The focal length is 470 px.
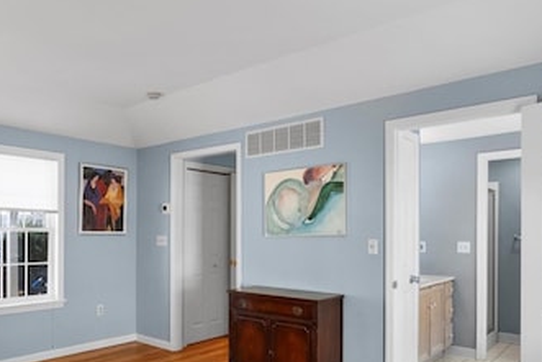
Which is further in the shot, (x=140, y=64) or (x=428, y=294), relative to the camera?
(x=428, y=294)

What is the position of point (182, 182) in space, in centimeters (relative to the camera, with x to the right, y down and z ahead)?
(-102, 3, 523)

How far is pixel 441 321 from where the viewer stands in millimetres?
4905

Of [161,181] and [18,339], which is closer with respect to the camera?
[18,339]

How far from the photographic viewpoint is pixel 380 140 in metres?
3.77

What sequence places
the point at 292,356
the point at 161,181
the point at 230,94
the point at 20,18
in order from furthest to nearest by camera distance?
the point at 161,181
the point at 230,94
the point at 292,356
the point at 20,18

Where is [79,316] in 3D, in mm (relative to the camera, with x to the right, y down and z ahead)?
(-2069, 1461, 4680)

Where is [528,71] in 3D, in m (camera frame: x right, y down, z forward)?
(1.54, -0.64, 3.27)

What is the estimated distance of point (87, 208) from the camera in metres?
4.88

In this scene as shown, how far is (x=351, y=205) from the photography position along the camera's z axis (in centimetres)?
384

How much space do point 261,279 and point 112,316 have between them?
1.98 metres

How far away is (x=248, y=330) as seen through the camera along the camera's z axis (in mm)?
3784

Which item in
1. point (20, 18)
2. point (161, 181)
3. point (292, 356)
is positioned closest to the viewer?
point (20, 18)

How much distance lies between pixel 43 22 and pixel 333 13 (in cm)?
171

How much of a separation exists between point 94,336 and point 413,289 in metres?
3.31

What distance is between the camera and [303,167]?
4126 millimetres

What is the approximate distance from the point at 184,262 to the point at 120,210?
960 mm

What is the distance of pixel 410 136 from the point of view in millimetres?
3967

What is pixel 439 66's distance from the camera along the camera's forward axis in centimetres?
340

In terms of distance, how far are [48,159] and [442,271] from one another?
4364 mm

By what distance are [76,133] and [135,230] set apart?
4.37 feet

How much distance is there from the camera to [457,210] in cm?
529

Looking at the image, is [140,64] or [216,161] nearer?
[140,64]
